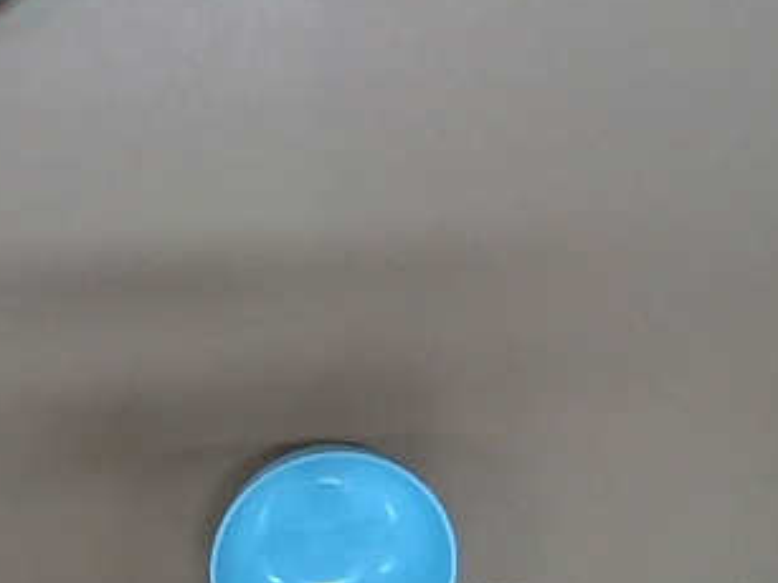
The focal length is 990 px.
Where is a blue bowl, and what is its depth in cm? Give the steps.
Position in the image: (333, 563)
Edges: (211, 563), (457, 563)
Size in pixels = 457 - 211 = 246 px
True size: about 13.6 cm
Distance from the camera = focal length * true size / size in pixels = 990 * 13.6 / 246 = 54.7 cm
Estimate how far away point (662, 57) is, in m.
0.540
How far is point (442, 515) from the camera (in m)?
0.539
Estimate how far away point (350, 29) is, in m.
0.529
